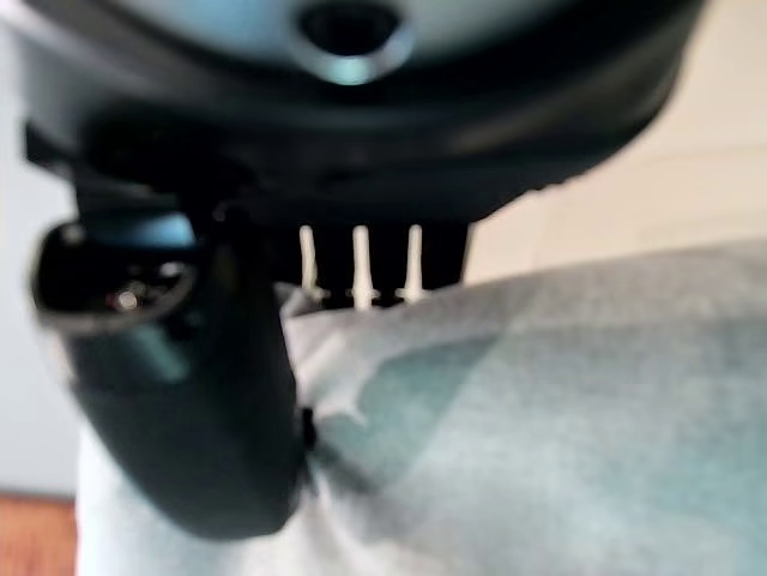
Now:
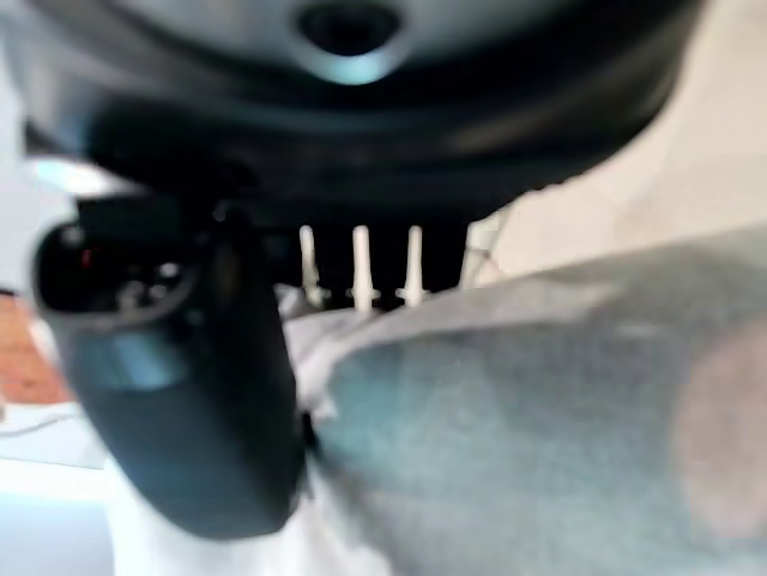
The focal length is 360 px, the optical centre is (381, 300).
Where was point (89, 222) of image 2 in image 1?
on the gripper
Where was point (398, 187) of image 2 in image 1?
on the gripper
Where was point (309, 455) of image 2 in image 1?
moved
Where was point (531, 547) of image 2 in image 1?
out of view
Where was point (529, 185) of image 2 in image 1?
on the gripper
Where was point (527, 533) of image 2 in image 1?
out of view
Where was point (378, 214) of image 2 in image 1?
on the gripper
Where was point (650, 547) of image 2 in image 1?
out of view
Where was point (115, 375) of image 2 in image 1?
on the gripper
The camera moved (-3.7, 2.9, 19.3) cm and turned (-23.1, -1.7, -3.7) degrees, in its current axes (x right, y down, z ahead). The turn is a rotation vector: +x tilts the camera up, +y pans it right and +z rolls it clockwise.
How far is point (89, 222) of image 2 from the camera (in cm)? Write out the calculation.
Match in image 1: it moves with the camera, so can't triangulate
Estimated depth ~ 6.1 cm
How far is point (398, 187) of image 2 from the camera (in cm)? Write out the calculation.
Match in image 1: it moves with the camera, so can't triangulate
Estimated depth ~ 6.5 cm
